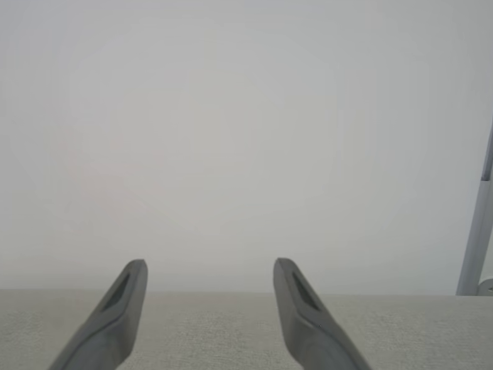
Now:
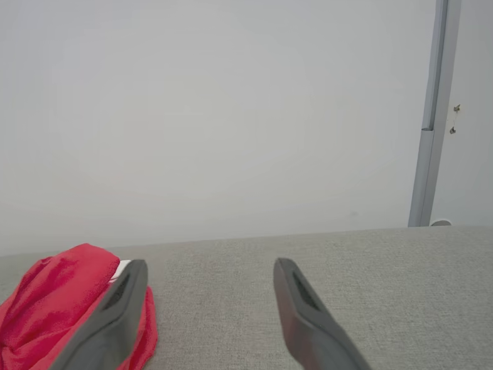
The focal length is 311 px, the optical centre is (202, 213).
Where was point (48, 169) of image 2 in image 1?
[64, 200]
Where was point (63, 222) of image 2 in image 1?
[77, 256]
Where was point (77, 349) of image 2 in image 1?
on the gripper
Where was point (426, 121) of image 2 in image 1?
[483, 170]
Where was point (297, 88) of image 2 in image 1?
[338, 130]
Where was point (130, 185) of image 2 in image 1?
[149, 222]
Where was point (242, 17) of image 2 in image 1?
[280, 53]
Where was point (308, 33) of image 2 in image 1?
[352, 72]
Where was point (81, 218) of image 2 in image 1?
[96, 253]
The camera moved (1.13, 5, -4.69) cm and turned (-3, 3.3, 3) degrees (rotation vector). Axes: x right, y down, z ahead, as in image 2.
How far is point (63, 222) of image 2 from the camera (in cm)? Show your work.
In image 1: (77, 256)
Lens distortion: small
With the camera's turn undone = (77, 256) rotated by (3, -3.3, -3) degrees = (59, 247)
Parallax in y = 247 - 222 = 25 px
Pixels from centre = 247 - 213 = 34 px
Depth = (focal length * move down - pixels from centre * move ahead) / parallax = (311 * 5 - 34 * (-4.69)) / 25 = (1555 - (-159.46)) / 25 = 1714.46 / 25 = 68.6 cm
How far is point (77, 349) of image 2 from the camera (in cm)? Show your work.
In image 1: it moves with the camera, so can't triangulate
Depth: about 7.4 cm
